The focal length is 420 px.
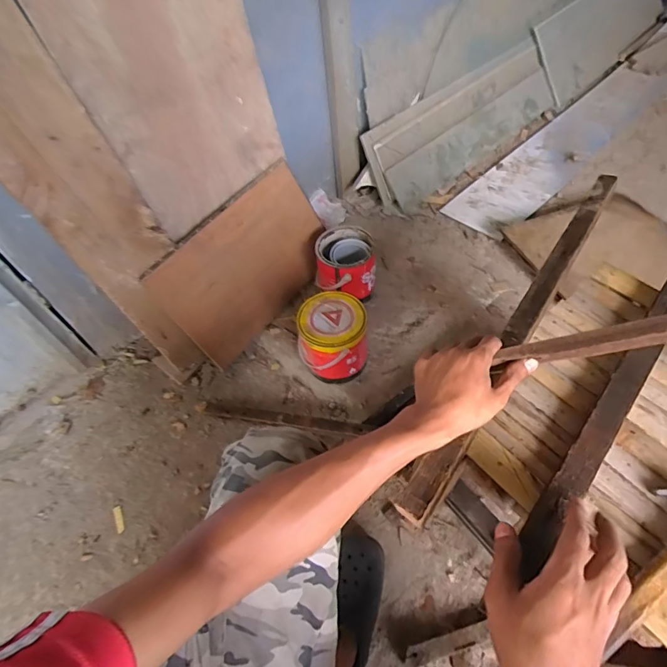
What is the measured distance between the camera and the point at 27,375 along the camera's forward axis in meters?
0.970

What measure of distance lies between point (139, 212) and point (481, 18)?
122.6 centimetres

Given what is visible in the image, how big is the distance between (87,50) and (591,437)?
944 millimetres

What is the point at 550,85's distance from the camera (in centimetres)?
157.2

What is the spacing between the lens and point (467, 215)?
4.214ft

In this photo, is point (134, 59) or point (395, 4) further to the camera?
point (395, 4)

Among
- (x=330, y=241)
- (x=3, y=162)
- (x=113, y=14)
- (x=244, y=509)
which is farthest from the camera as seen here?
(x=330, y=241)

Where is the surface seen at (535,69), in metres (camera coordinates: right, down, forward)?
(0.732, -0.957, 1.510)

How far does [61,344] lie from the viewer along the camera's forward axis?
0.990 meters

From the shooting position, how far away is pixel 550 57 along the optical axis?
1559 mm

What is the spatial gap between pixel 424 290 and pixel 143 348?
2.486 feet

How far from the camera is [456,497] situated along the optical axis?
2.331 ft

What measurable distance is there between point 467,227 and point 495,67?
2.037ft

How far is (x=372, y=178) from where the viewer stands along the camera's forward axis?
127.5cm

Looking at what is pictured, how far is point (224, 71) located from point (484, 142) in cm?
93.9

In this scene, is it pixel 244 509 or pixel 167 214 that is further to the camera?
pixel 167 214

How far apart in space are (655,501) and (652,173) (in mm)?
1315

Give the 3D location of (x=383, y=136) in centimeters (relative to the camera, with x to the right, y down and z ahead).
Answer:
(15.1, -58.8, 124.5)

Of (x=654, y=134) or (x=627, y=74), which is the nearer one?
(x=654, y=134)

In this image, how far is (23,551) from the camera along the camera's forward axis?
2.736 feet

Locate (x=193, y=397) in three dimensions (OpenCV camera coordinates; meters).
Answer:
(-0.340, 0.155, 1.010)

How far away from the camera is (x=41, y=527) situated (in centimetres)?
85.9

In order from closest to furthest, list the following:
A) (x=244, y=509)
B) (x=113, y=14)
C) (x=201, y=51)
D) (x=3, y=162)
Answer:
(x=244, y=509), (x=3, y=162), (x=113, y=14), (x=201, y=51)
